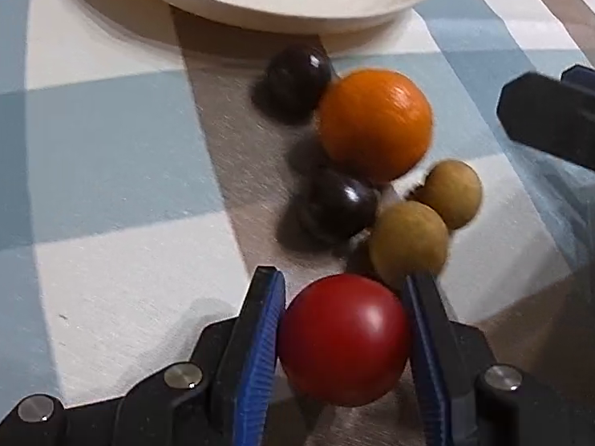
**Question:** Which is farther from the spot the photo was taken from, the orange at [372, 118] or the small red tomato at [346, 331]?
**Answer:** the orange

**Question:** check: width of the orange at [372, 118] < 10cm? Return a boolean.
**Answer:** true

